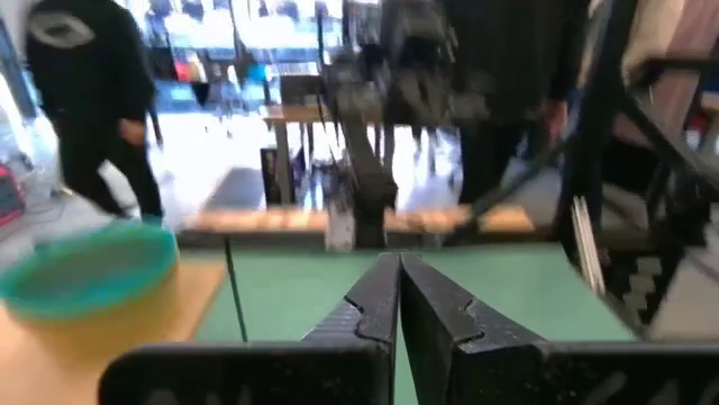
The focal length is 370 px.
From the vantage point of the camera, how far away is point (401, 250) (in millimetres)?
714

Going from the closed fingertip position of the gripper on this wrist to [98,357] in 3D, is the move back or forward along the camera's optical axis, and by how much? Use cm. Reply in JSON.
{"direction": "forward", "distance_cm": 17.8}

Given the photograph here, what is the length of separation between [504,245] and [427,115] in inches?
17.07

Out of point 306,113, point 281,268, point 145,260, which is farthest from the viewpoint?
point 306,113

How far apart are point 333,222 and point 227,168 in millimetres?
2974

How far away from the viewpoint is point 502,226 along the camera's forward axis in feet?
2.52

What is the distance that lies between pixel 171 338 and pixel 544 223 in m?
0.73

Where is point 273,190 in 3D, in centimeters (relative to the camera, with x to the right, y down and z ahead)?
(-67.5, -11.6, 275.2)

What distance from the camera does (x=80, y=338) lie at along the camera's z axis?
27.2cm

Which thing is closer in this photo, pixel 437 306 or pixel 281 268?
pixel 437 306

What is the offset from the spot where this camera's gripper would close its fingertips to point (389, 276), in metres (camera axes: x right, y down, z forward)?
(-0.004, -0.002, -0.022)

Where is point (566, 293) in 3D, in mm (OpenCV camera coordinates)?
(334, 142, 592)

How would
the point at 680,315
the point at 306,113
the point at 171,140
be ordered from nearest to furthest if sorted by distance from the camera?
the point at 680,315 < the point at 306,113 < the point at 171,140

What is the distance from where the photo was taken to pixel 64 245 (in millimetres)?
321

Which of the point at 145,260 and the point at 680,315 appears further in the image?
the point at 680,315

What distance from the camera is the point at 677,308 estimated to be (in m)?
1.75

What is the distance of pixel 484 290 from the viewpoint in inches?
23.66

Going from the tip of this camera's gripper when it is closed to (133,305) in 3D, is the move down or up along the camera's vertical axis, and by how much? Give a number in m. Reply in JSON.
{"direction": "down", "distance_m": 0.059}

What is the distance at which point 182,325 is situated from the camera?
31.7cm

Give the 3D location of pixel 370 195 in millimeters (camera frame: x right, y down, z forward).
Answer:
(13, -19, 635)

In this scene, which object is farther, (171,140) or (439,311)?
(171,140)

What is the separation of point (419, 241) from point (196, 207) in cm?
239.2

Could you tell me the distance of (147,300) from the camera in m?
0.29

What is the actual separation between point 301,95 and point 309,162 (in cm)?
93.6

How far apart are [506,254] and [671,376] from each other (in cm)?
70.7

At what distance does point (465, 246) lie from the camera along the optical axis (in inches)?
28.32

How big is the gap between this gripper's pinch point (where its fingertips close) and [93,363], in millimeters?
305
